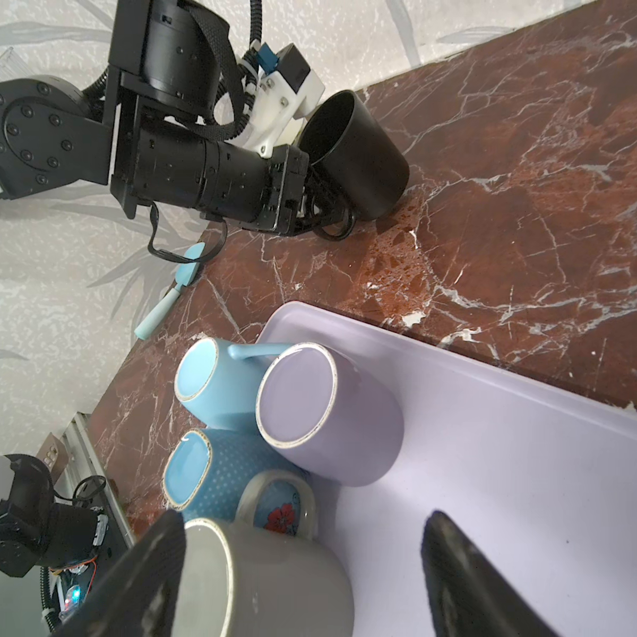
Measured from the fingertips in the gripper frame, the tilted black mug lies 57 mm to the right, 69 mm up and 299 mm forward.
